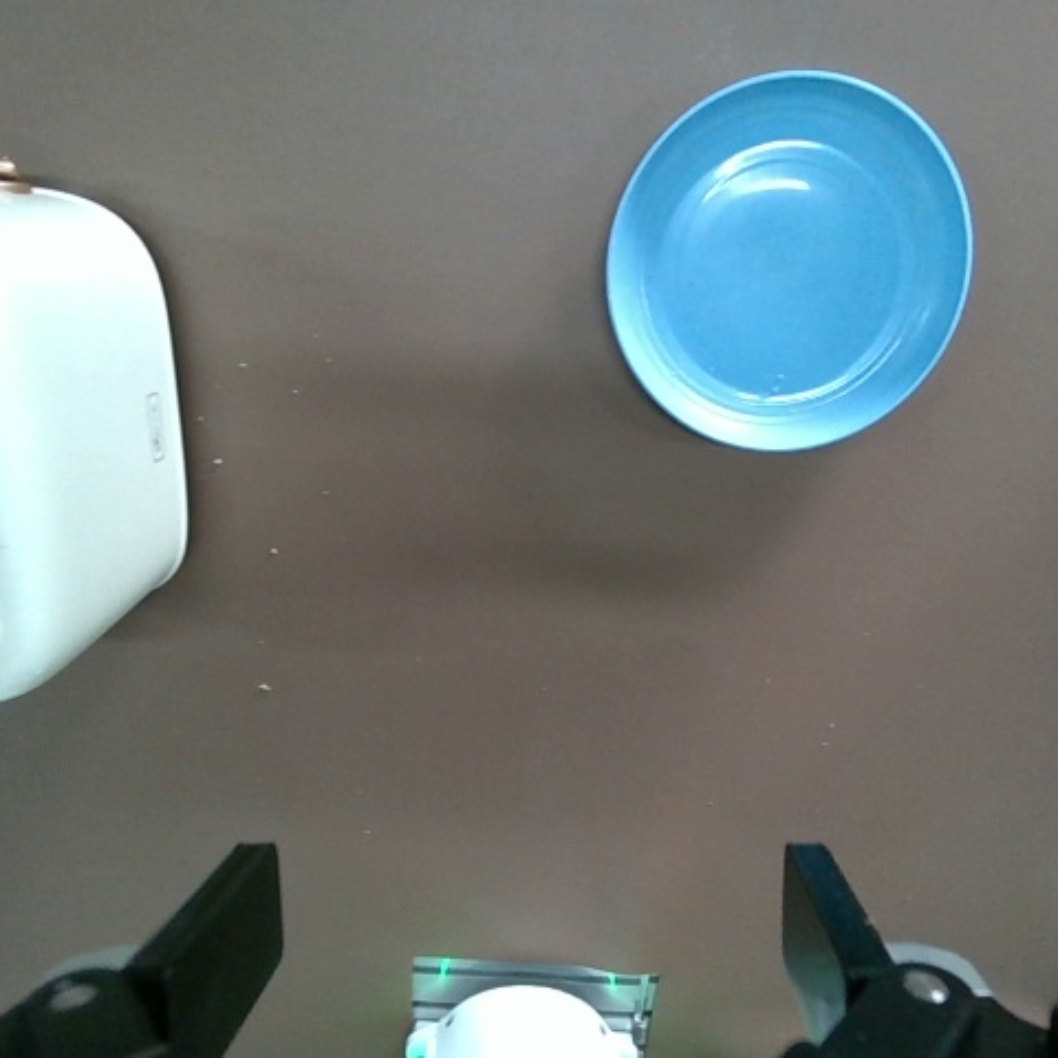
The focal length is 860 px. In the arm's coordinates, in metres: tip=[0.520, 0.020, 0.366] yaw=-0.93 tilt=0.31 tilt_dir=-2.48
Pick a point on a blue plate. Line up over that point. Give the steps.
Blue plate: pixel (790, 254)
Where the gripper would land: (564, 396)
Offset right in the picture: about 0.129 m
Offset up in the picture: about 0.078 m
Picture right, in the arm's axes = (cos(yaw), sin(yaw)) = (cos(-0.93), sin(-0.93)) = (0.598, -0.802)
Picture up, in the arm's axes = (-sin(yaw), cos(yaw)) = (0.802, 0.598)
Move = offset right * picture right + offset up * picture up = 0.129 * (0.598, -0.802) + 0.078 * (0.802, 0.598) = (0.140, -0.057) m
Goal = tip + move = (0.520, 0.020) + (0.140, -0.057) = (0.660, -0.037) m
Length of the move = sqrt(0.140^2 + (-0.057)^2) = 0.151 m
Lined up before the move (within 0.02 m)? 0.151 >= 0.02, so no
